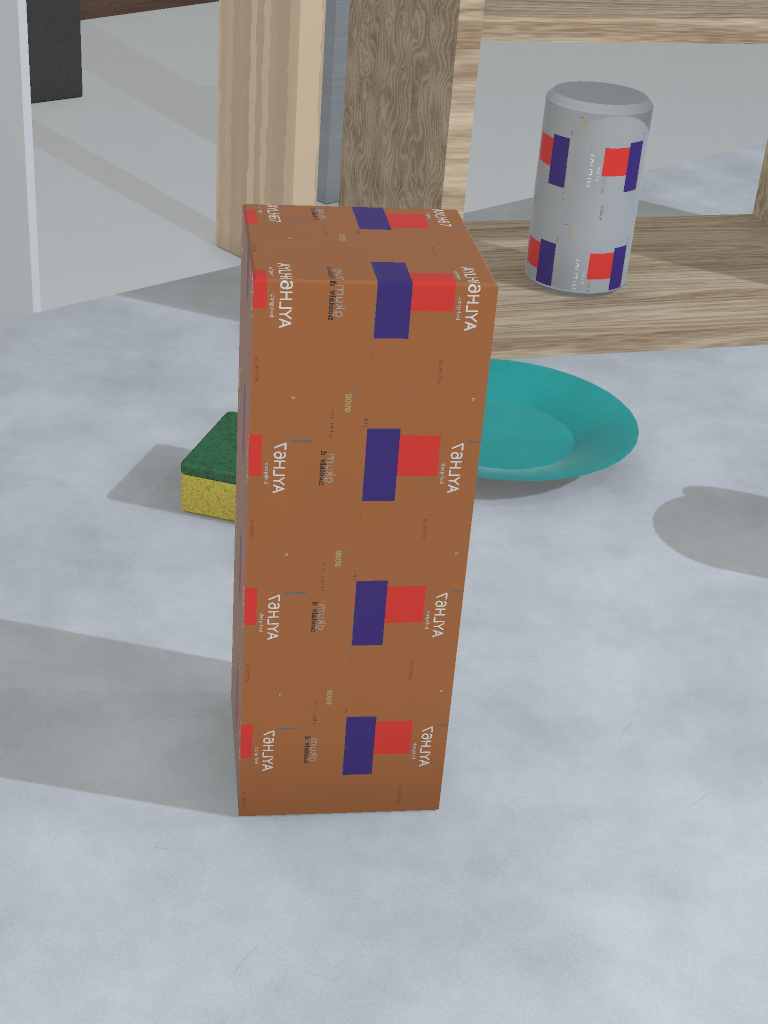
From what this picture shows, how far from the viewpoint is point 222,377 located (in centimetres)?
82.3

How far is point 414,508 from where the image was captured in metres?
0.455

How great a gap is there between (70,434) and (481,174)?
2.873m

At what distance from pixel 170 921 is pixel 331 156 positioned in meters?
2.838

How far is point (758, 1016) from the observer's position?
44.7cm

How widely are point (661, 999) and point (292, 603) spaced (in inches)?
6.56

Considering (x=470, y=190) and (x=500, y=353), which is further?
(x=470, y=190)

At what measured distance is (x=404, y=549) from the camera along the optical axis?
1.516ft

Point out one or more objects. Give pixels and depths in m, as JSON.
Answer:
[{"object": "box", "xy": [353, 500], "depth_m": 0.451}]

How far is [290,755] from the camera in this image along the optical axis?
0.497 metres

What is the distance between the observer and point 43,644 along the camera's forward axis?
58.9 cm

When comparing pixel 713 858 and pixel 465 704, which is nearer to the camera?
pixel 713 858

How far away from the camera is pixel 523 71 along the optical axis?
14.699 ft

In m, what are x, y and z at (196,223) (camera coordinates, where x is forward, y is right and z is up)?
(3.039, -0.388, 0.598)

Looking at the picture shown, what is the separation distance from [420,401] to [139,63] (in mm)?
4053

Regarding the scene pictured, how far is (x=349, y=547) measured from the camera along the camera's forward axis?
459 mm

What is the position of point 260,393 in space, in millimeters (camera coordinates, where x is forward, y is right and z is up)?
(429, -36, 35)

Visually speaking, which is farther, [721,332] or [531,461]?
[721,332]
